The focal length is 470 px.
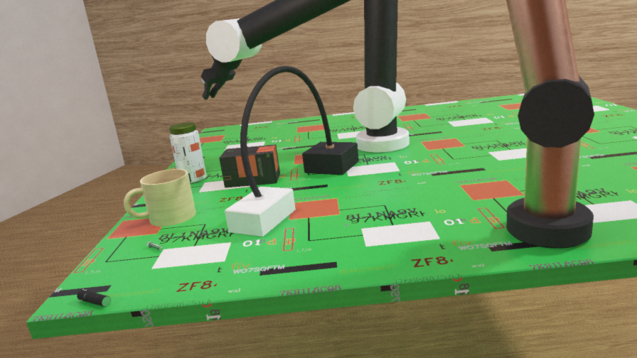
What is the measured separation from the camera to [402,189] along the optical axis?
0.900 meters

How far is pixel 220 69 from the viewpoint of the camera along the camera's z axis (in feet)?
4.139

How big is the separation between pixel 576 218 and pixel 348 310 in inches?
46.27

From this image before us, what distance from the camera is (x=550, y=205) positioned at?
63.9 cm

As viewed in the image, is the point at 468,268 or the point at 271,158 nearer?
the point at 468,268

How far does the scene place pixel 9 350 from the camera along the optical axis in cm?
169.3

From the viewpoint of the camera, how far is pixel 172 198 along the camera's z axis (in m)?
0.838

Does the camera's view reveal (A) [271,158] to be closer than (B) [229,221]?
No

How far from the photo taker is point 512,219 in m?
0.667

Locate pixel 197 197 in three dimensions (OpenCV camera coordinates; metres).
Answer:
(-0.252, 0.039, 0.976)

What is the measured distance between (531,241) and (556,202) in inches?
2.43

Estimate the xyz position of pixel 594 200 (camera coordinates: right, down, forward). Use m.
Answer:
(0.452, 0.035, 0.764)

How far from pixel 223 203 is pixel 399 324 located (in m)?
0.934

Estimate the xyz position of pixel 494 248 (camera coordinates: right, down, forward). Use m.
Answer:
(0.246, 0.097, 0.654)

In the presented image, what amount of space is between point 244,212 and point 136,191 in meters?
0.221

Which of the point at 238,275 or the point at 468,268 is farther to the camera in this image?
the point at 238,275

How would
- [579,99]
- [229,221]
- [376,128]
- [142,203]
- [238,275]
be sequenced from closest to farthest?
[579,99] → [238,275] → [229,221] → [142,203] → [376,128]

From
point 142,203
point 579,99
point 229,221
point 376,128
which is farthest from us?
point 376,128

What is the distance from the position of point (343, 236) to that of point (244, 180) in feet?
1.134

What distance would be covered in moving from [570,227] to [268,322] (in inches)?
50.04

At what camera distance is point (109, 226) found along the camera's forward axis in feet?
8.860

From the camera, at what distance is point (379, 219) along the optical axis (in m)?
0.784

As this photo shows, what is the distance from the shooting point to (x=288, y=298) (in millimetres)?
602
